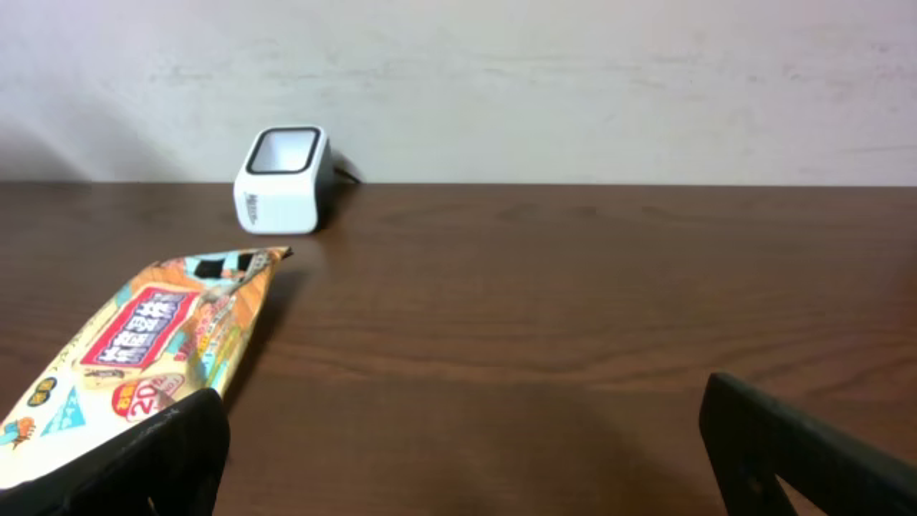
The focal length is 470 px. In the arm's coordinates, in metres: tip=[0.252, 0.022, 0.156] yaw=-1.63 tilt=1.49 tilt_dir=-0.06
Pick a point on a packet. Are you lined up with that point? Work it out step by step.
Packet: pixel (158, 349)
Where the gripper would land if lowered straight down: below the image
Gap right in the image: about -0.197 m
Gap up in the image: about 0.167 m
Image right, in the arm's axes = (cos(yaw), sin(yaw)) = (cos(-1.63), sin(-1.63)) = (-0.059, -0.998)
Image up, in the arm's axes = (-sin(yaw), cos(yaw)) = (0.998, -0.059)
Move = gap right * image right + gap up * image up = -0.197 * (-0.059, -0.998) + 0.167 * (0.998, -0.059) = (0.178, 0.187) m
Goal = tip + move = (0.252, 0.022) + (0.178, 0.187) = (0.430, 0.209) m
Length of the move = sqrt(0.178^2 + 0.187^2) = 0.258 m
Lined up (within 0.02 m)? 0.258 >= 0.02, so no
